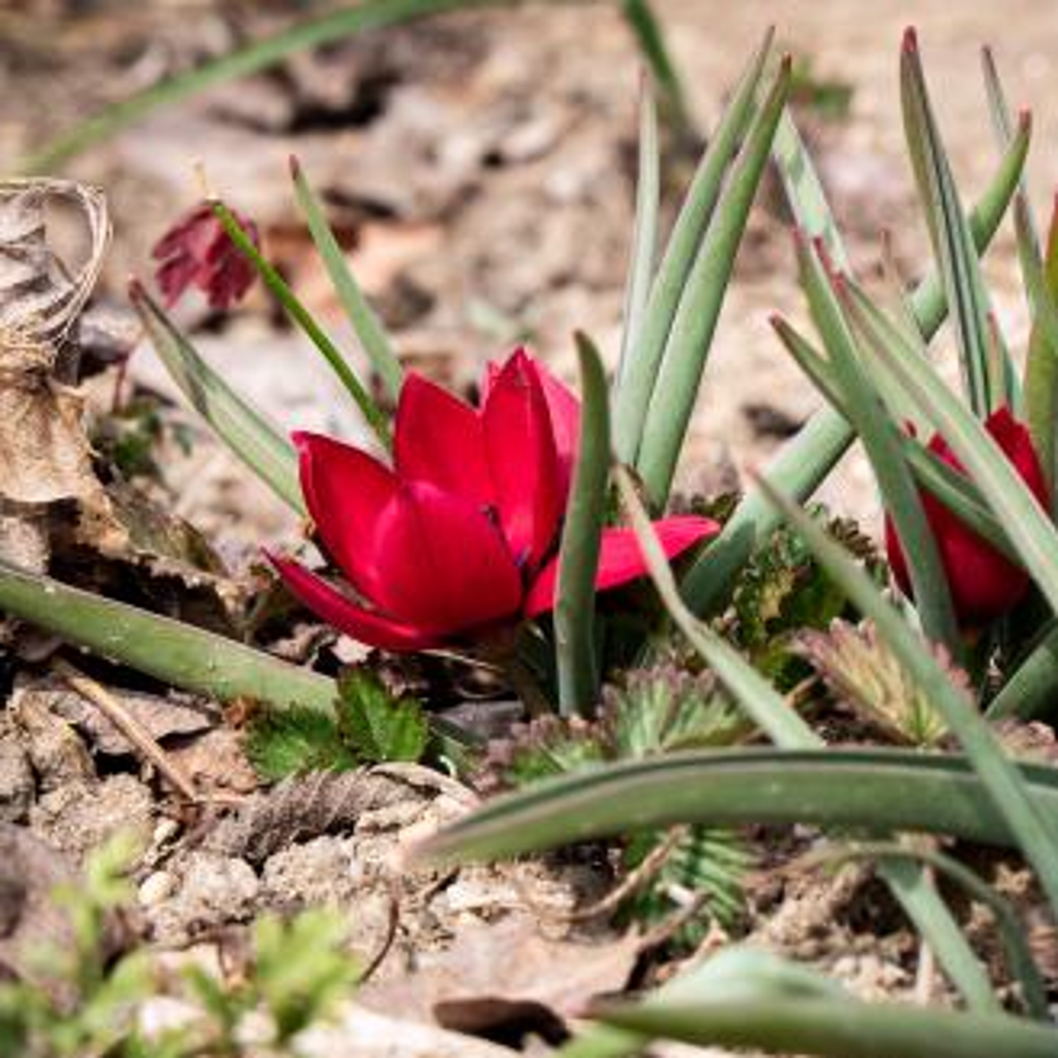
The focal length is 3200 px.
Query: what is distance between the dry brown leaf at 506,979 and the spot at pixel 20,516
Use m.
Result: around 0.118 metres
Query: what is distance between the small stick at 127,728 and the red tulip flower at 458,512
Use m.
Result: around 0.088 metres
Query: what is distance between the green strap-shaped leaf at 789,802 and the spot at pixel 529,432
Use m.
Result: around 0.082 metres
Query: what is distance between the spot at pixel 120,567 and the spot at pixel 342,763
Use m.
Result: around 0.060 metres
Query: Camera distance of the dry brown leaf at 506,979, in m?
Result: around 0.448 metres
Query: What's the front-to-back distance from the green strap-shaped leaf at 789,802 to the small stick at 127,728, relative to the camera, in m?
Result: around 0.087 metres
Query: depth from camera for the red tulip flower at 458,512
Use m.
Result: around 0.441 metres
